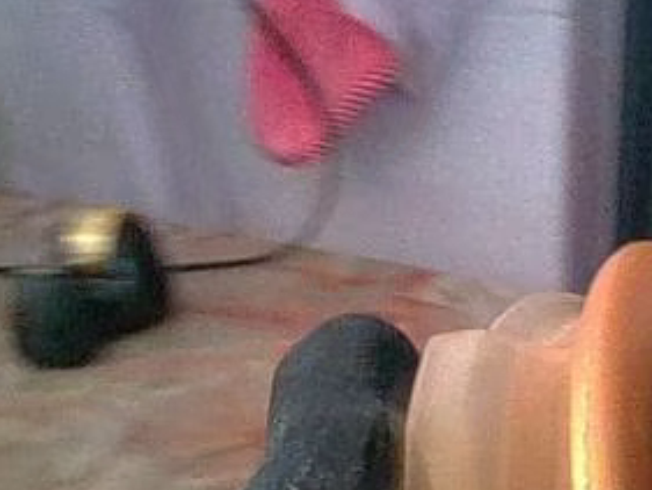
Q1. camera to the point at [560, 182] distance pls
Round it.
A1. About 64 centimetres from the camera.

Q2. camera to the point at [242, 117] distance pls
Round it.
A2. About 75 centimetres from the camera.

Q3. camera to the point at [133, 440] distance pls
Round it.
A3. About 42 centimetres from the camera.

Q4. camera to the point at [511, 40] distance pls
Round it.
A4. About 63 centimetres from the camera.

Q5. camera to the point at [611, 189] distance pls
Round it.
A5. About 70 centimetres from the camera.

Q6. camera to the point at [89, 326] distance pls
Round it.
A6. About 51 centimetres from the camera.

